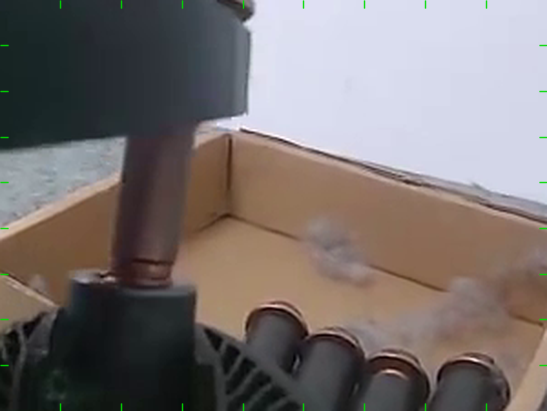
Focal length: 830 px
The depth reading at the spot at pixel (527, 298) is 32.9 centimeters.
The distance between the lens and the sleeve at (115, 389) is 11.6 centimeters.
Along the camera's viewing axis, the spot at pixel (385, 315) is 32.7 centimeters out.
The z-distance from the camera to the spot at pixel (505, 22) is 41.9 centimeters.
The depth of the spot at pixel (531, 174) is 44.8 centimeters.
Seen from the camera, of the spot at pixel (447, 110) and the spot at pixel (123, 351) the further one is the spot at pixel (447, 110).
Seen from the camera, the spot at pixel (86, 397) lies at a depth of 11.7 centimeters.
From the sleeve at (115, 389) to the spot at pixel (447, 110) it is 35.9 centimeters.
